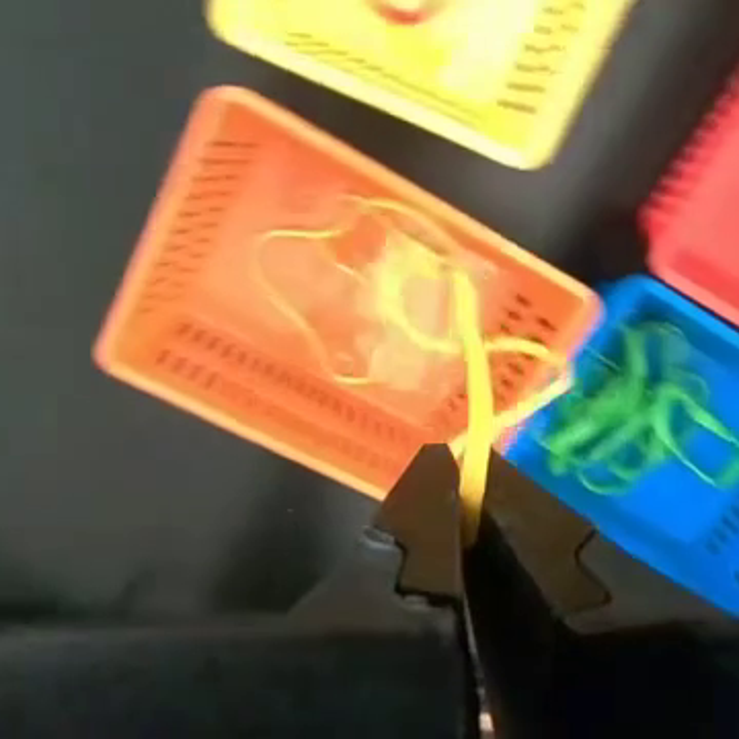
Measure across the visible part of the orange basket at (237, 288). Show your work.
Real span ≈ 11.1 cm
Edges: (277, 450), (409, 186)
Span in the image = √((409 − 277)² + (450 − 186)²) = 295 px
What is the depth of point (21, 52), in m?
0.26
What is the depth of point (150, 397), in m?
0.31
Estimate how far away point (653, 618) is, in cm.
5.6
